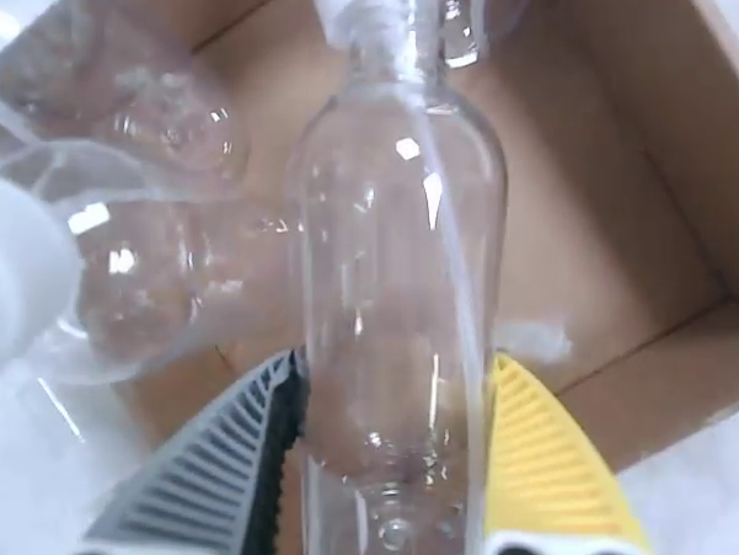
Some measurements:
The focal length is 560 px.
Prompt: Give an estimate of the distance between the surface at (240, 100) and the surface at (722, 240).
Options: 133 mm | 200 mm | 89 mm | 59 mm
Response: 133 mm

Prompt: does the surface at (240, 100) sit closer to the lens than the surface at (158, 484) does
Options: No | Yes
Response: No

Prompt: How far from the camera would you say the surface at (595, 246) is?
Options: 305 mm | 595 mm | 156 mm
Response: 156 mm

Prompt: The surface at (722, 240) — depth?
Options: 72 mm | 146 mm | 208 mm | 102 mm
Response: 146 mm

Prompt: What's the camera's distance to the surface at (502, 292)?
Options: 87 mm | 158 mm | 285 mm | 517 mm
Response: 158 mm

